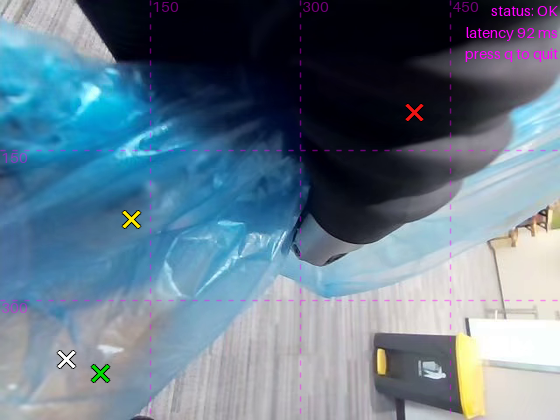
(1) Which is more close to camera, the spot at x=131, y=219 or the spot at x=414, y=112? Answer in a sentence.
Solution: In the depth comparison of the spot at x=131, y=219 and the spot at x=414, y=112, the closer one is the spot at x=414, y=112.
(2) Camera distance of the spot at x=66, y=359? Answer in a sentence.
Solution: The spot at x=66, y=359 appears at a camera distance of 119 mm.
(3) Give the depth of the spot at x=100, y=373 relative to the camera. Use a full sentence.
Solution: The distance from the camera to the spot at x=100, y=373 comes out to 122 mm.
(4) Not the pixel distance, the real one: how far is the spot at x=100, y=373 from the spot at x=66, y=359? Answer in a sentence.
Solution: From the spot at x=100, y=373 to the spot at x=66, y=359 it is 16 mm.
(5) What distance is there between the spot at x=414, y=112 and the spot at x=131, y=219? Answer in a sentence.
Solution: The vector from the spot at x=414, y=112 to the spot at x=131, y=219 has a length of 108 mm.
